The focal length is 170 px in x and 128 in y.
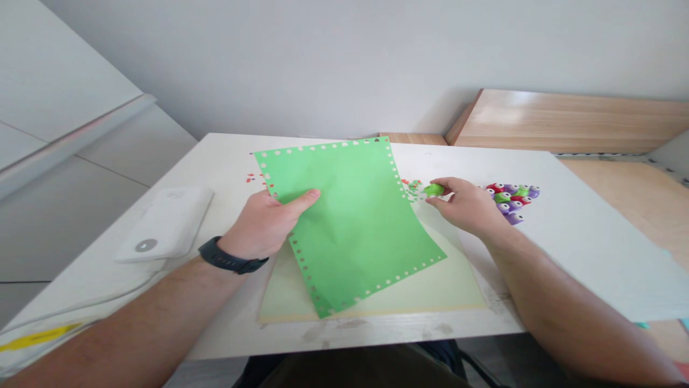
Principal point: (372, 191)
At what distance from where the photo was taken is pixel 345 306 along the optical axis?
218mm

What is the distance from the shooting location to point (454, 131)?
92.7 centimetres

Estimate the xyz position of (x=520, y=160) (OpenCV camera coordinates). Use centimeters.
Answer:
(42.4, -11.8, 48.2)

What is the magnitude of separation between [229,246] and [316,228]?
0.103 m

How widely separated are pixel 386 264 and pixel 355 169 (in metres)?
0.201

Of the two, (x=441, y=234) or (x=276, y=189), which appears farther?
(x=441, y=234)

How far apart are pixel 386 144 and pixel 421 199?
0.164 m

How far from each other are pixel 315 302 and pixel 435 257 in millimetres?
192

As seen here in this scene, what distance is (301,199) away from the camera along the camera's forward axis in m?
0.225

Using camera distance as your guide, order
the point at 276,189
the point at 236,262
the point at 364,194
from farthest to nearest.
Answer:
the point at 364,194 → the point at 276,189 → the point at 236,262

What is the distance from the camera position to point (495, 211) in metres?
0.232

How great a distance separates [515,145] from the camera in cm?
98.1

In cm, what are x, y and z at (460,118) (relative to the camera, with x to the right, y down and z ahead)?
(46.1, -50.8, 88.2)

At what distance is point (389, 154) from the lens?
0.298 meters

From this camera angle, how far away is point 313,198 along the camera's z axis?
0.235 m

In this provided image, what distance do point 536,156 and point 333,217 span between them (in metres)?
0.614

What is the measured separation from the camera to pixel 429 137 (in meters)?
1.026

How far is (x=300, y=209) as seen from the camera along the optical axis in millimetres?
214

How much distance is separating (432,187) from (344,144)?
0.187 m

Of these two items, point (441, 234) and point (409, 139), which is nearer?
point (441, 234)

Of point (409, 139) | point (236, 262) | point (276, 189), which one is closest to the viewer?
point (236, 262)

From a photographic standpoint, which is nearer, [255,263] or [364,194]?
[255,263]

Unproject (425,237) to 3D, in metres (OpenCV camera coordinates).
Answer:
(0.091, 0.108, 0.294)
